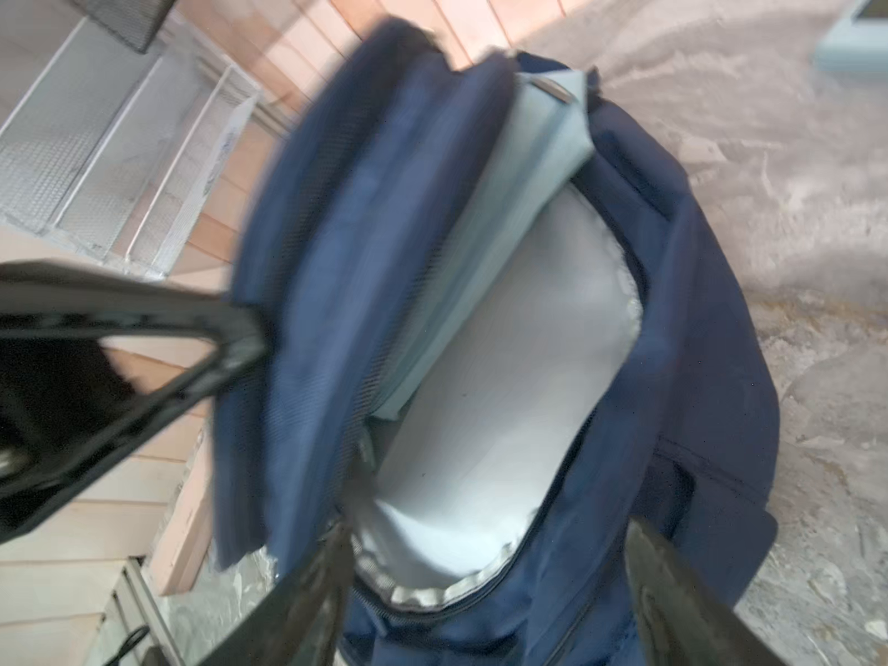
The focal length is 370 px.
[INFO] fingers to the navy backpack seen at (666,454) forward along the tool axis: 46 mm
[INFO] side offset from the gripper to the navy backpack: right by 71 mm
